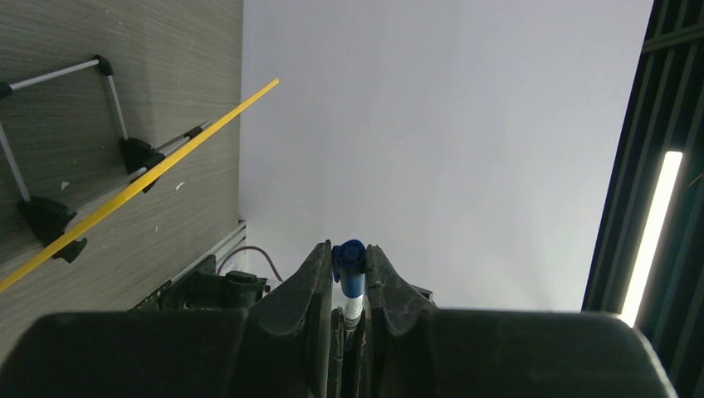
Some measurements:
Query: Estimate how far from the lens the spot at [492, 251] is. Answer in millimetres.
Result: roughly 918 mm
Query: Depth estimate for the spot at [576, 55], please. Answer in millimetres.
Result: roughly 803 mm
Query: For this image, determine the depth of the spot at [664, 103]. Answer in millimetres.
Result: roughly 2034 mm
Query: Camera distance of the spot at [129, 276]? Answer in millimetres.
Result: roughly 484 mm
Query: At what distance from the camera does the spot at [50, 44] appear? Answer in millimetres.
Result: roughly 334 mm
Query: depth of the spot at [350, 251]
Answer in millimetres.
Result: roughly 139 mm
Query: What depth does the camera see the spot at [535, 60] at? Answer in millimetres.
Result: roughly 809 mm
